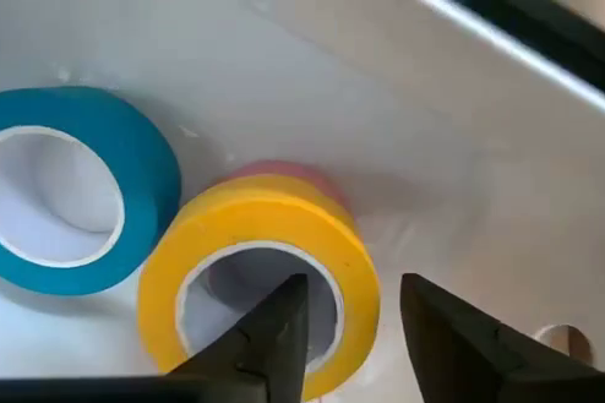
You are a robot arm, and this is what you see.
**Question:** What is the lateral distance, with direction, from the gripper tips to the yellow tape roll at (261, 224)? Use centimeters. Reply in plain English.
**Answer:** Seen from the wrist camera, the yellow tape roll at (261, 224) is offset from the fingertips by 2.4 centimeters to the left.

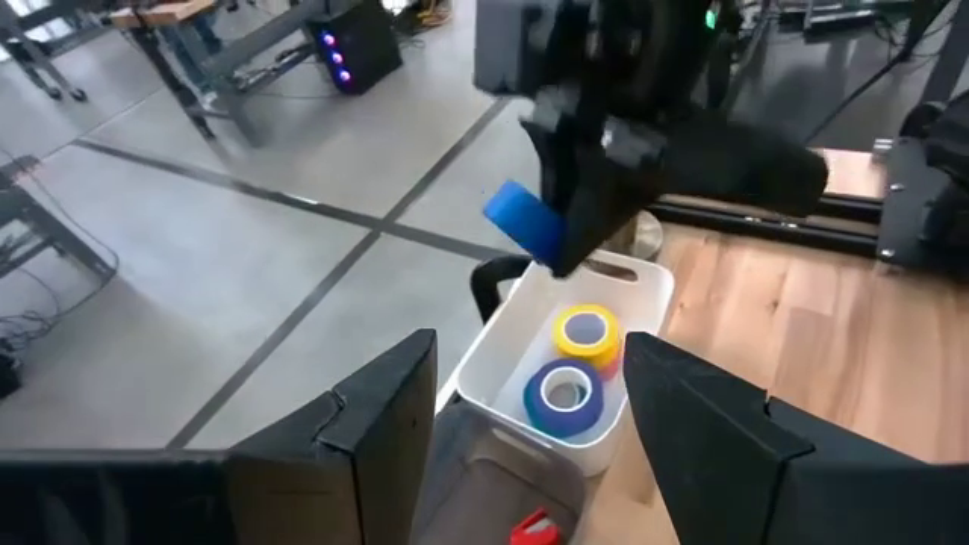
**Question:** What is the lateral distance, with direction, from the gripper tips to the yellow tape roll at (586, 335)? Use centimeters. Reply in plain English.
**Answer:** Seen from the wrist camera, the yellow tape roll at (586, 335) is offset from the fingertips by 8.2 centimeters to the right.

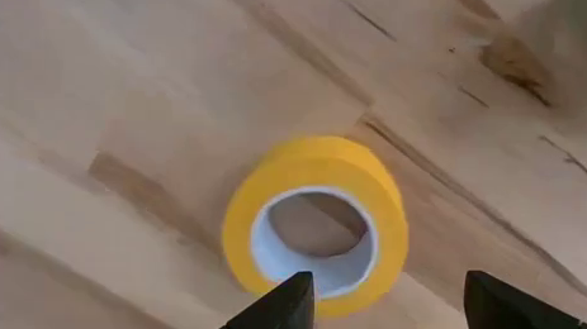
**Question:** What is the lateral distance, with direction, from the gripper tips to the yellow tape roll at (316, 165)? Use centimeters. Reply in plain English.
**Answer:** Seen from the wrist camera, the yellow tape roll at (316, 165) is offset from the fingertips by 2.2 centimeters to the left.

